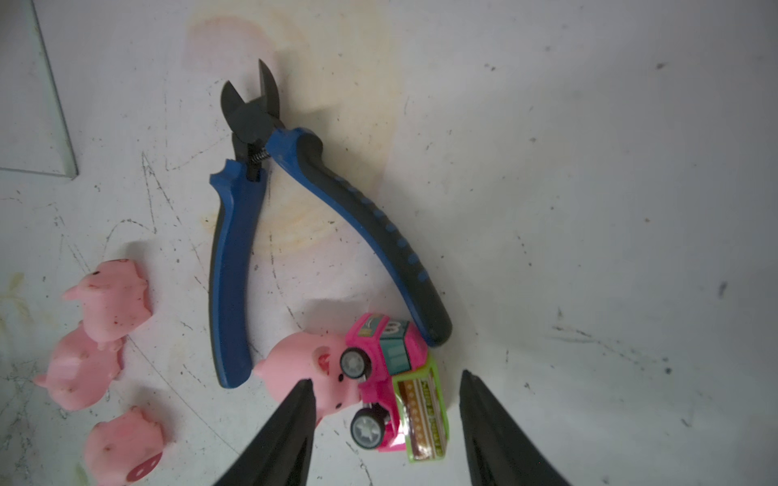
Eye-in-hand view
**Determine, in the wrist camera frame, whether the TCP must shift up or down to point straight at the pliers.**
Up.

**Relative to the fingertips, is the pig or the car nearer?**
The car.

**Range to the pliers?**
11 centimeters.

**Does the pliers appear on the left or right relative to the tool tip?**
Left.

